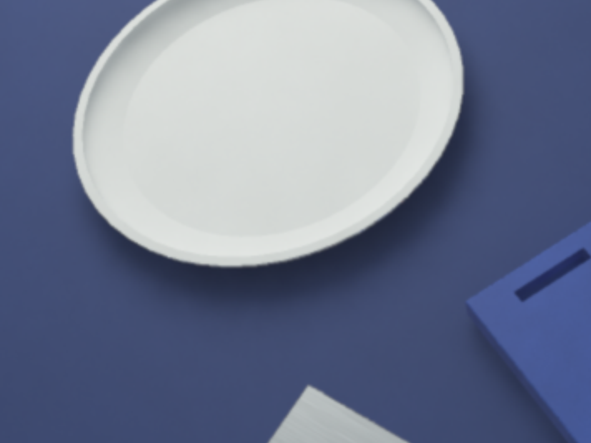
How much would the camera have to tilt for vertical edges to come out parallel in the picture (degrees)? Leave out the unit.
55
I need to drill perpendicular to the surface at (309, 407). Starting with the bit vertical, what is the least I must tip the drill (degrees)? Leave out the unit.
0
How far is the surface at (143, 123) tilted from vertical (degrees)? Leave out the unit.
90
